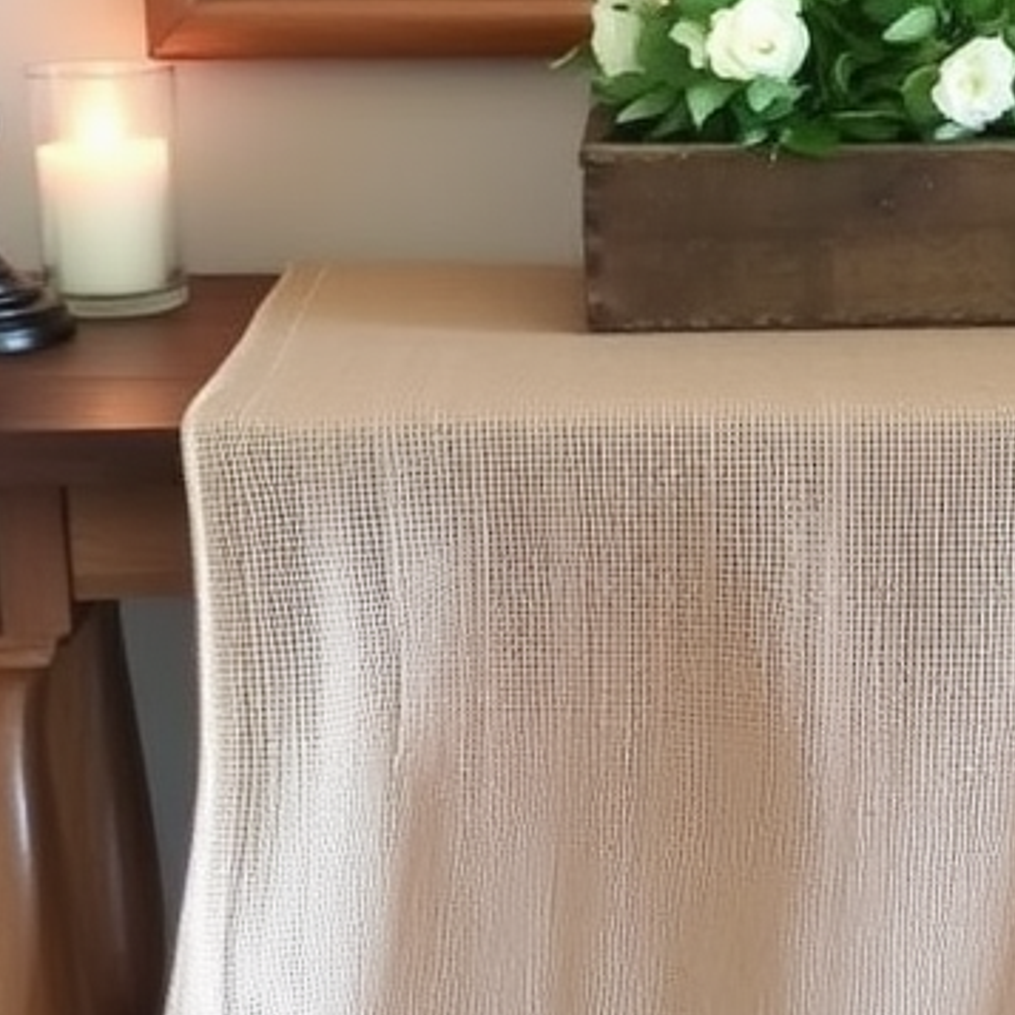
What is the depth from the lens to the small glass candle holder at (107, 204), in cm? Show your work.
Edges: (100, 62), (116, 316)
Physical span parallel to the image plane ≈ 15.8 cm
Span in pixels = √((116 − 100)² + (316 − 62)²) = 255 px
Focal length ≈ 3040 px
Distance from the camera = focal length × physical span / span in pixels = 3040 × 15.8 / 255 = 188.4 cm
